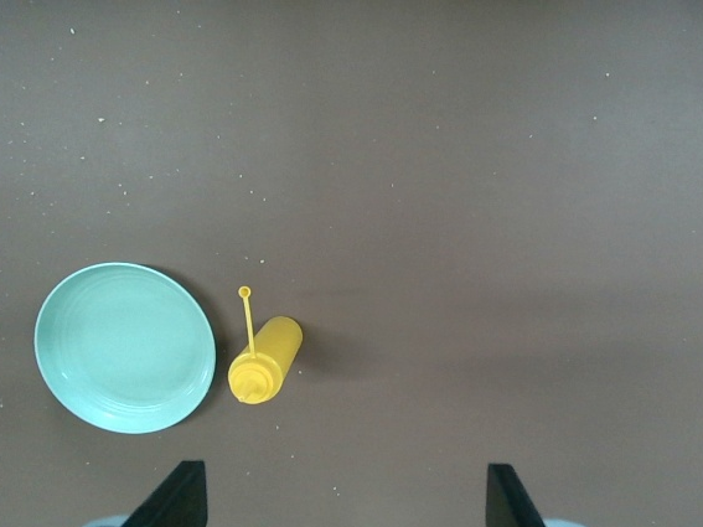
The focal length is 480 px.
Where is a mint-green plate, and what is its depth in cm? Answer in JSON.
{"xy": [124, 341], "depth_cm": 54.9}
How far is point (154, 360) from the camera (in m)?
0.553
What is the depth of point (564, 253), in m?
0.550
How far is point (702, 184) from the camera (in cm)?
54.1
